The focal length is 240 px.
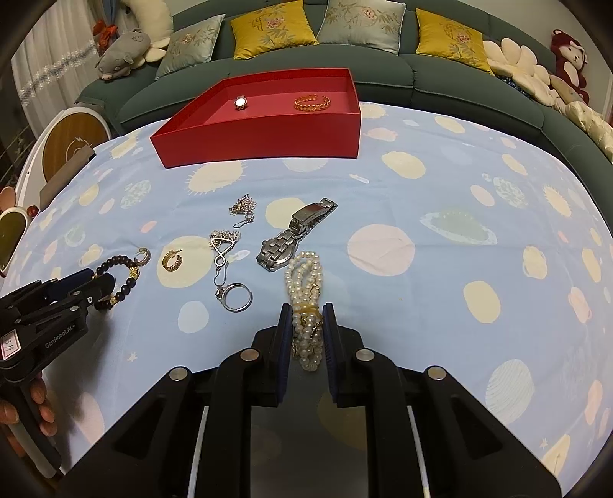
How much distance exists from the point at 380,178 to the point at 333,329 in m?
0.158

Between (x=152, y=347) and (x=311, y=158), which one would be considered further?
(x=311, y=158)

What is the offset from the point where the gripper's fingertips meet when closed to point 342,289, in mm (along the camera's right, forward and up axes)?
(21, 16, 11)

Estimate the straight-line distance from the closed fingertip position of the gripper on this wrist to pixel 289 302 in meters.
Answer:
0.018

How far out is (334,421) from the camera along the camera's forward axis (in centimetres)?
9.9

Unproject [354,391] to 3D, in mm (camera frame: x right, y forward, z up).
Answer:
(15, 66, -47)

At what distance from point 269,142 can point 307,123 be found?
4.5cm

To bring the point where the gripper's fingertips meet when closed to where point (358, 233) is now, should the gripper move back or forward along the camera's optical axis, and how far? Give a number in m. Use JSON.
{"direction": "forward", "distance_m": 0.041}

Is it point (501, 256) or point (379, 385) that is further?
point (501, 256)

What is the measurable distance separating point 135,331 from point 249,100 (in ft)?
1.349

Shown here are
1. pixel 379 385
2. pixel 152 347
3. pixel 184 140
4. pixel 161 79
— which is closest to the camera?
pixel 379 385

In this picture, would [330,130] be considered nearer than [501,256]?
No

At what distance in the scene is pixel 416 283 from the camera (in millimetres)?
143

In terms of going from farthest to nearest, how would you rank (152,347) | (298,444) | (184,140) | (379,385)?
(184,140) → (152,347) → (298,444) → (379,385)

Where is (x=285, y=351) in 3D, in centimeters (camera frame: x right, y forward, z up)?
(-0.8, 8.7, -4.1)

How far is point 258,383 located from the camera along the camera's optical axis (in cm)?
6.9

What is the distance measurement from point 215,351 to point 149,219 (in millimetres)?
158

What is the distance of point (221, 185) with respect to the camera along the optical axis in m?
0.217

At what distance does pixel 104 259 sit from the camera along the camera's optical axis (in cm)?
17.6

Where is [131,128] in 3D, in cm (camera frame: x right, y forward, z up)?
(-92.6, 86.9, 63.5)

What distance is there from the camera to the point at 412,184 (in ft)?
0.654

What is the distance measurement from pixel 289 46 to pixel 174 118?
99.5cm

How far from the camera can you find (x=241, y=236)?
17.7 cm

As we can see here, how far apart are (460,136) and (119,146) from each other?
2.005 feet

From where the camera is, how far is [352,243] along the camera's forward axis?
0.165 metres

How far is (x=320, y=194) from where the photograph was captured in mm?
198

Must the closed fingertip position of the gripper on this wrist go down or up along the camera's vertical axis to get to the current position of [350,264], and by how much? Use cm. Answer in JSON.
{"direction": "up", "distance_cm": 2.6}
